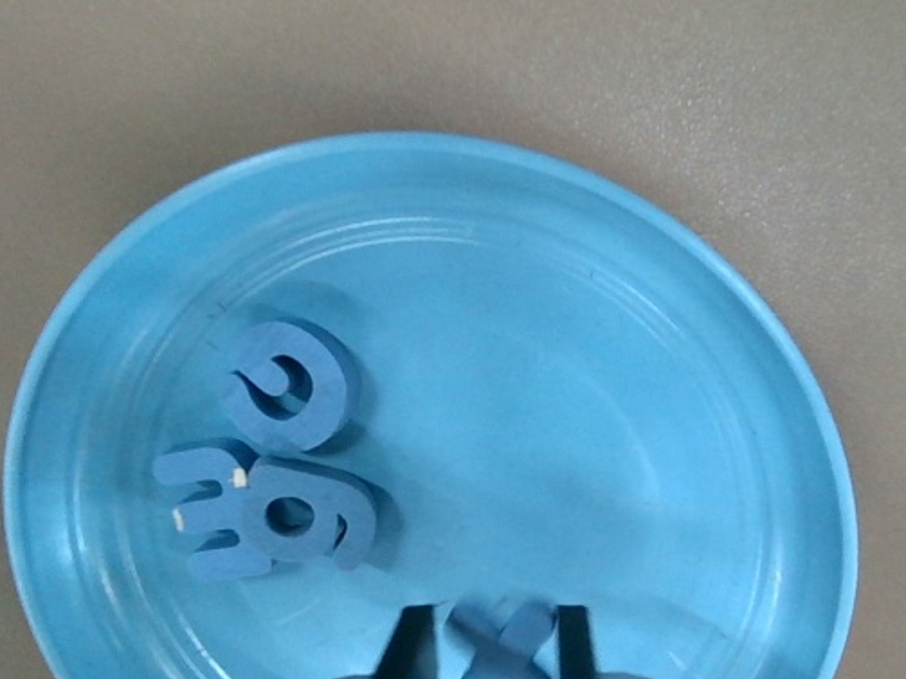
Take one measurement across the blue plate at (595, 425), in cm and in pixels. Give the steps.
Actual size ~ 18.2 cm
Edge pixels: (7, 451), (833, 421)
Size in pixels = sqrt((833 - 7)**2 + (451 - 421)**2) = 827 px
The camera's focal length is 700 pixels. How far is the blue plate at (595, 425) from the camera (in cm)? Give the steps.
Depth = focal length * actual size / size in pixels = 700 * 18.2 / 827 = 15.4 cm
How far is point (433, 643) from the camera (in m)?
0.15
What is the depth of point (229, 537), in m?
0.18
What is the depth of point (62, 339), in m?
0.15
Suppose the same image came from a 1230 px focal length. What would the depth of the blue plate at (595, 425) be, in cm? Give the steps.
Depth = focal length * actual size / size in pixels = 1230 * 18.2 / 827 = 27.1 cm
